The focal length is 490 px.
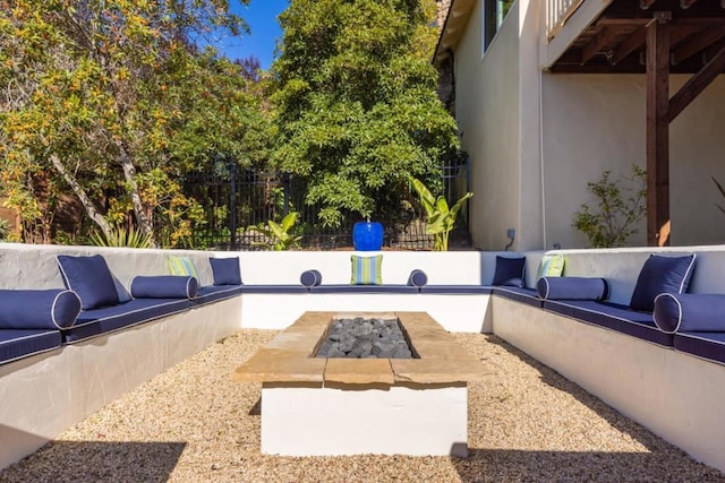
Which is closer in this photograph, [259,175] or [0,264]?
[0,264]

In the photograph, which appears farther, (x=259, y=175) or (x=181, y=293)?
(x=259, y=175)

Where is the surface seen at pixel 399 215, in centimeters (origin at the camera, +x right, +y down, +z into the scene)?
(71, -50, 943)

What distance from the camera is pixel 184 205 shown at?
26.4ft

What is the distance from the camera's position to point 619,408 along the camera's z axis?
2.91 m

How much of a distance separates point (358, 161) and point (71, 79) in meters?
4.27

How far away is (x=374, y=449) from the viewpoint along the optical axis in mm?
2314

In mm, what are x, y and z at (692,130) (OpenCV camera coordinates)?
(4302, -1446, 6363)

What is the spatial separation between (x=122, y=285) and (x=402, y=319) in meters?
2.31

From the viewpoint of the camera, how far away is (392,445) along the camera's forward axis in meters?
2.31

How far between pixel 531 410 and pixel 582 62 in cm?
485

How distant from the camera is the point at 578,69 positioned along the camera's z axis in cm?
633

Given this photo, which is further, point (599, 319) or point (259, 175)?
point (259, 175)

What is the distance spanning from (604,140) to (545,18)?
1.78 m

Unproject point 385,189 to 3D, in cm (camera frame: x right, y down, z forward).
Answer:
(43, -97, 911)

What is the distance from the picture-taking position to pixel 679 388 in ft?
7.72

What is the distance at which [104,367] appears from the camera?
2947mm

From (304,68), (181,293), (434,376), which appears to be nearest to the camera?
(434,376)

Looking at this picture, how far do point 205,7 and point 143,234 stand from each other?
3640 millimetres

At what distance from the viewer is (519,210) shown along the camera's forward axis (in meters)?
6.44

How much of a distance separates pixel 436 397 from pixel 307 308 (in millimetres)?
3624

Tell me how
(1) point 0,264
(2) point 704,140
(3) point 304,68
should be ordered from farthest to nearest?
(3) point 304,68, (2) point 704,140, (1) point 0,264

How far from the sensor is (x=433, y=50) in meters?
13.7
